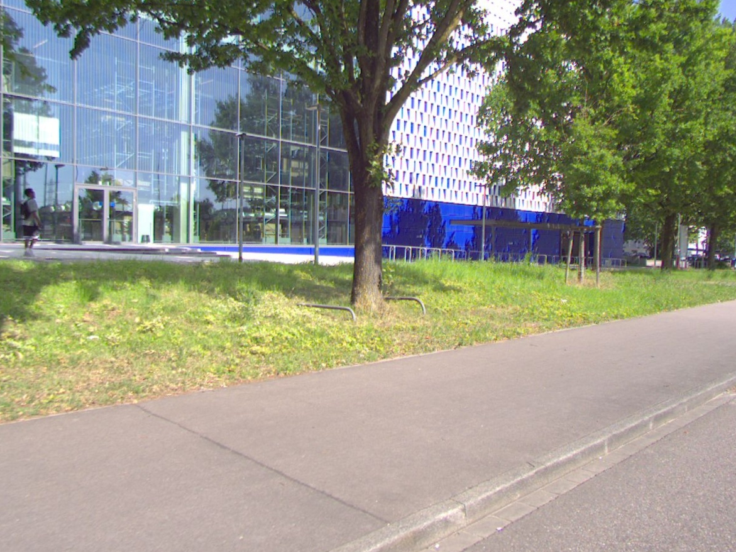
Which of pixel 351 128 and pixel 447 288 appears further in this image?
pixel 447 288

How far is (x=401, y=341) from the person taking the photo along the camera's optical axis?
8972 millimetres

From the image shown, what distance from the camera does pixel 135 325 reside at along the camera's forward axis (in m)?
8.54

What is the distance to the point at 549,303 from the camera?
46.3 feet

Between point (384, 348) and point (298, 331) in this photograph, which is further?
point (298, 331)

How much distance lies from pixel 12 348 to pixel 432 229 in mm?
36164

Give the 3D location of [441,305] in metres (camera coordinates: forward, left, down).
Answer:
(13.37, -1.52, 0.60)

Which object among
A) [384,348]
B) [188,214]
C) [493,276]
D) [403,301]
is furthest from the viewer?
[188,214]

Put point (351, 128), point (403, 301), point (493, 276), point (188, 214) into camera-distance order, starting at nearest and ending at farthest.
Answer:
point (351, 128) < point (403, 301) < point (493, 276) < point (188, 214)

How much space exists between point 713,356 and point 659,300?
7243 millimetres

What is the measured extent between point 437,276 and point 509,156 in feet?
47.5

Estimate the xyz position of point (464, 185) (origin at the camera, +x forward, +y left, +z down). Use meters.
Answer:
(44.33, -6.64, -6.10)

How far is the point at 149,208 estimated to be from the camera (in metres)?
25.8

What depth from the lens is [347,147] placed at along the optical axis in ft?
39.6

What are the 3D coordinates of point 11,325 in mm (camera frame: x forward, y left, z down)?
(7820, 4681, 638)

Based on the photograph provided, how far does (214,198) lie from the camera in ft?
148

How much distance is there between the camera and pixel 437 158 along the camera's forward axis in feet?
137

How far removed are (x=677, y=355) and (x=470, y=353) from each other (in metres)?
3.06

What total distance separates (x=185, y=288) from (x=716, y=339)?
921 centimetres

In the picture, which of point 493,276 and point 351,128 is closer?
point 351,128

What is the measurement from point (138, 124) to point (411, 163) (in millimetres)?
18878

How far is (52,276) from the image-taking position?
1081 cm

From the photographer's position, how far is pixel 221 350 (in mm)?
7528
